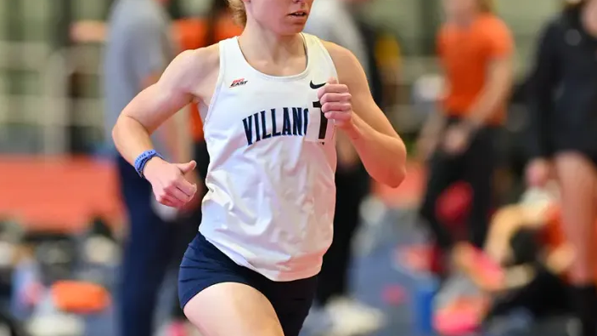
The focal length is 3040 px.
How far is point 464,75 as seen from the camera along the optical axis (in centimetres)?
2260

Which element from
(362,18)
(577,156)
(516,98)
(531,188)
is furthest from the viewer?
(516,98)

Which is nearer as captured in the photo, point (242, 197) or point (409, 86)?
point (242, 197)

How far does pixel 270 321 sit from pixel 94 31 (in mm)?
13491

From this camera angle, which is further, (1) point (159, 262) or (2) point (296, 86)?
(1) point (159, 262)

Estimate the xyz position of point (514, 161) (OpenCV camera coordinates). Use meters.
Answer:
(2.02, -0.06, 28.53)

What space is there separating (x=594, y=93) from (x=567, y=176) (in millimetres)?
423

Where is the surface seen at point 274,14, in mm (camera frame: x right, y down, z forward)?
(-70, -451, 8990)

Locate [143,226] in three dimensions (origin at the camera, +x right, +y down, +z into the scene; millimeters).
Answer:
(-831, 315, 16343)

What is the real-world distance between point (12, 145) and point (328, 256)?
3543cm

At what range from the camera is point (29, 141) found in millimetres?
53454

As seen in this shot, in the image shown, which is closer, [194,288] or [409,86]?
[194,288]

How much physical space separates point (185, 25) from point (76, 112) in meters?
27.7

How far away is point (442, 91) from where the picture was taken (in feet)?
77.9

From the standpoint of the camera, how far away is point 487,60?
22464mm

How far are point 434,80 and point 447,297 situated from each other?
19.2 m

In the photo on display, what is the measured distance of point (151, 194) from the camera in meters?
16.1

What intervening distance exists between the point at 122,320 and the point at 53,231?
892 cm

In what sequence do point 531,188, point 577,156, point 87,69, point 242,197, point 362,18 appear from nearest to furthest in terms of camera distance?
1. point 242,197
2. point 577,156
3. point 362,18
4. point 531,188
5. point 87,69

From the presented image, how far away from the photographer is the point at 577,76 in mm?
15076

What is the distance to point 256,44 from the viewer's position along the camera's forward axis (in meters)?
9.18

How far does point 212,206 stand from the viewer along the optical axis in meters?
9.15

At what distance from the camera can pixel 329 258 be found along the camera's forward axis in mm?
18096
